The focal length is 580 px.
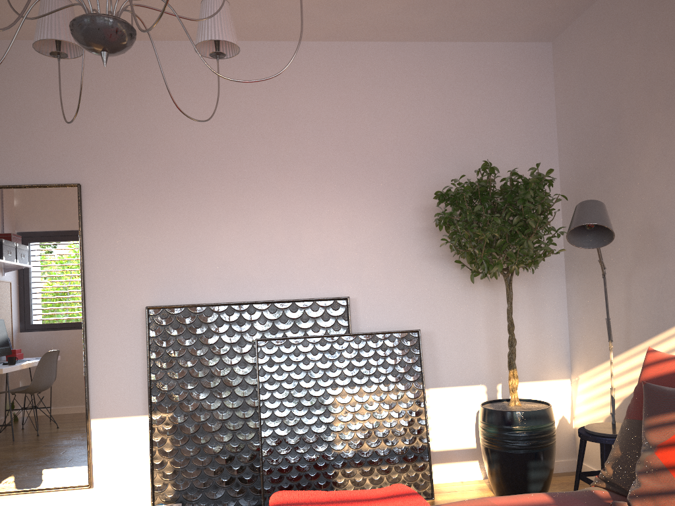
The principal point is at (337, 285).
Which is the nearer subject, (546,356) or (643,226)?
(643,226)

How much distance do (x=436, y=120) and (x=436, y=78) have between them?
0.28m

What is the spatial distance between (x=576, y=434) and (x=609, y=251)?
4.22 ft

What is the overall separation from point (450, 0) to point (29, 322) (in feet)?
10.3

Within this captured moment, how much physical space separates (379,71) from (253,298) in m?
1.70

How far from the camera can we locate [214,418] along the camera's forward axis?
3532 mm

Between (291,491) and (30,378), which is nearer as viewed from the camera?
(291,491)

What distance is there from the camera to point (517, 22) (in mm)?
3665

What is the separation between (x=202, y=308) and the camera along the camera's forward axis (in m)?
3.58

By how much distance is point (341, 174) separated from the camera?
12.4 feet

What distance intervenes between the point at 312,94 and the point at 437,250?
4.27 ft

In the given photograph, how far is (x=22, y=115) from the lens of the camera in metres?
3.57

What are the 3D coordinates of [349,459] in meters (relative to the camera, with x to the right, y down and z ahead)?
(0.07, 1.04, 3.49)

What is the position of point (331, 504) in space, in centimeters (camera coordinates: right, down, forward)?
(-2, 69, 184)

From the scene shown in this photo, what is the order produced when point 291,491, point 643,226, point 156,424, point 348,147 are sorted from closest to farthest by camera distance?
point 291,491
point 643,226
point 156,424
point 348,147

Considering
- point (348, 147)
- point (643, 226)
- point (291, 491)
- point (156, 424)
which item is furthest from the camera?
point (348, 147)

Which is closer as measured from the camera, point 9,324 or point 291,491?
point 291,491

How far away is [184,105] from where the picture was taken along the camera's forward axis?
12.1 ft

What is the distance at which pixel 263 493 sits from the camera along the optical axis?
3.39 metres

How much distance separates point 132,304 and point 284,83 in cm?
170

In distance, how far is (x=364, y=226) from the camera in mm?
3799

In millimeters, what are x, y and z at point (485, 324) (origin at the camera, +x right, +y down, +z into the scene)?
(983, 262, 3877)

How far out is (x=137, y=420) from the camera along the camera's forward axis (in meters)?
3.59
